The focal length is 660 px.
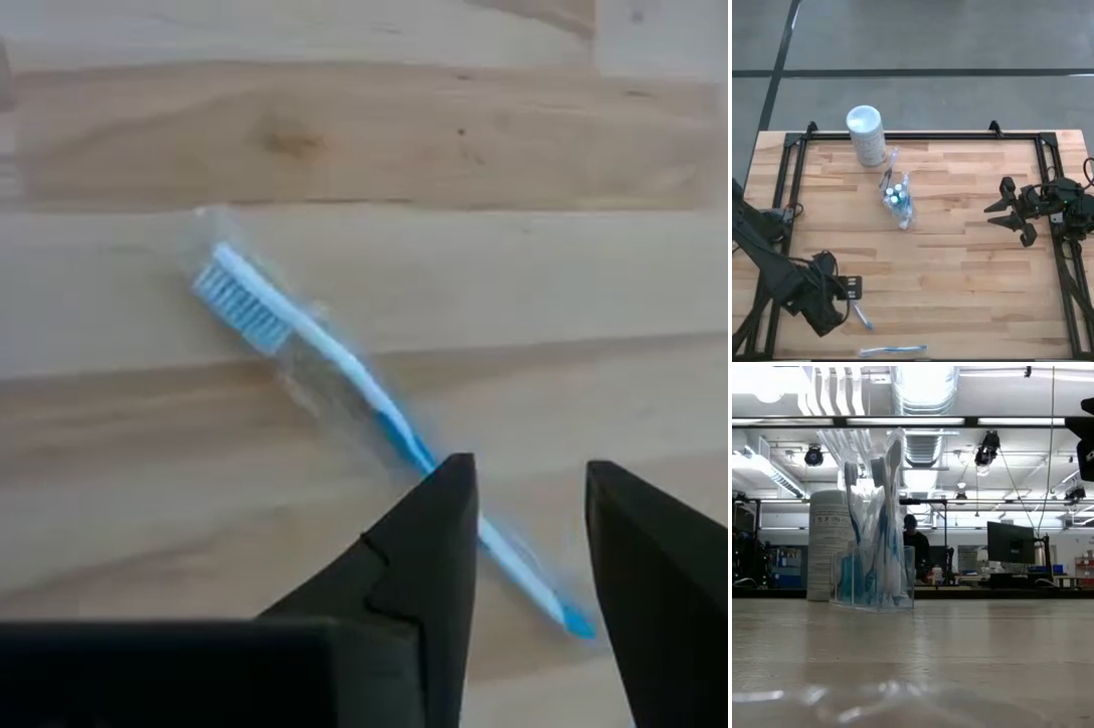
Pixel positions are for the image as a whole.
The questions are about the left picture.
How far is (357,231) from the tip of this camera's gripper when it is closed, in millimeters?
117

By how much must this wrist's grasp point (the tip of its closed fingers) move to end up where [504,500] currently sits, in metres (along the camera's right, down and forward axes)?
(0.021, 0.027, 0.116)

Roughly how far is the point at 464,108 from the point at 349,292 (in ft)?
0.220

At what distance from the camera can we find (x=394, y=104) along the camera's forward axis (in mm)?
197

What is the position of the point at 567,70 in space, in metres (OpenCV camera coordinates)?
(0.065, -0.094, 0.202)

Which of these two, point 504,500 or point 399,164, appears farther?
point 504,500

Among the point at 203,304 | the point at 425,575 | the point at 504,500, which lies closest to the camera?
the point at 425,575

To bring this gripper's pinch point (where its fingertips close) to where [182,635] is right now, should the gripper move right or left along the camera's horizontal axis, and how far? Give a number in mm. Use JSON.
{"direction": "left", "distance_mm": 38}

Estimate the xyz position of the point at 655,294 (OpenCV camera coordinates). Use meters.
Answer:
(0.103, -0.025, 0.219)

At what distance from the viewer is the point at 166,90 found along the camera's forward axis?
0.619 ft

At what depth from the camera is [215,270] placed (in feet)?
0.644

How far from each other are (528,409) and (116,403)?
127 mm

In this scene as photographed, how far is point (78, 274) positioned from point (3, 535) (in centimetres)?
7.7

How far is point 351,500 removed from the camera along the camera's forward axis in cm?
21.4

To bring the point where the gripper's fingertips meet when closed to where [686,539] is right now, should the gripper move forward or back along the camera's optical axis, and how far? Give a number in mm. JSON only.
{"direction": "back", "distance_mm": 36}

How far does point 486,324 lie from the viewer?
212mm

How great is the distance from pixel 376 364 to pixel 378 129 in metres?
0.071

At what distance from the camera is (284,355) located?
0.669 ft

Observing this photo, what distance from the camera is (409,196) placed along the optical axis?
0.663 feet

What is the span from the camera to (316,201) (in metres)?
0.199

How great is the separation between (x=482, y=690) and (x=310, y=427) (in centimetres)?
11.7

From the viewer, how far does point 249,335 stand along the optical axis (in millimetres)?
200

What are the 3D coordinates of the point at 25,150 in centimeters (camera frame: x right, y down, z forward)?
(-8.7, -5.6, 18.7)

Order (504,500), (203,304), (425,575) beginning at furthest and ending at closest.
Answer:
(504,500)
(203,304)
(425,575)

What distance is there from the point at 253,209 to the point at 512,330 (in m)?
0.089

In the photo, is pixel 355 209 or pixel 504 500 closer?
pixel 355 209
